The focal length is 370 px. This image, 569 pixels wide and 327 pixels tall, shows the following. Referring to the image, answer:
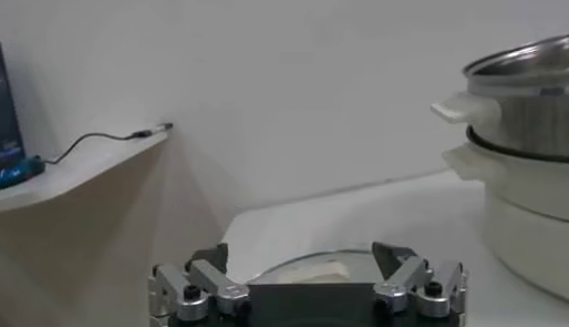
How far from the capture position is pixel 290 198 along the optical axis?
783 millimetres

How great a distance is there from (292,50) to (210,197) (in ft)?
1.169

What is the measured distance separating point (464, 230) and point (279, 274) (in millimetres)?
267

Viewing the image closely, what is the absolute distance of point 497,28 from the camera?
0.645 m

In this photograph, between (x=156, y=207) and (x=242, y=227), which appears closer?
(x=242, y=227)

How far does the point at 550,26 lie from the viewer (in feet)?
2.082

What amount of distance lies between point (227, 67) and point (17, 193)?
414mm

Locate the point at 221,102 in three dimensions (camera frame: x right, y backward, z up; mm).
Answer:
(-127, -737, 123)

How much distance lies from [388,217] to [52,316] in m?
0.920

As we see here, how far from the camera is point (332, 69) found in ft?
2.282

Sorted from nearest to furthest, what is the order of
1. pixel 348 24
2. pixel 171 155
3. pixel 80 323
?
pixel 348 24 → pixel 171 155 → pixel 80 323

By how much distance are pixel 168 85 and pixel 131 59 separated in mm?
91

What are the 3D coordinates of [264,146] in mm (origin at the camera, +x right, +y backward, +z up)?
(-43, -755, 34)

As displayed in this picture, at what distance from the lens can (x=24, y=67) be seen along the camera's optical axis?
2.494 feet

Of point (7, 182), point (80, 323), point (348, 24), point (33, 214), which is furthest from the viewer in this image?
point (80, 323)

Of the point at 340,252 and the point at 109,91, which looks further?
the point at 109,91

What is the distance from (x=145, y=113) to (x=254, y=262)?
40.0cm

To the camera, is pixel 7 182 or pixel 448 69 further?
pixel 448 69

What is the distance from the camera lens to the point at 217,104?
29.13 inches

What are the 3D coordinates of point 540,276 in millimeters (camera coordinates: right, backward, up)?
(246, -350, -108)

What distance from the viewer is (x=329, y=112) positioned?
720 millimetres

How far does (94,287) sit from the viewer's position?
0.908m

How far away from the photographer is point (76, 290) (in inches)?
36.09
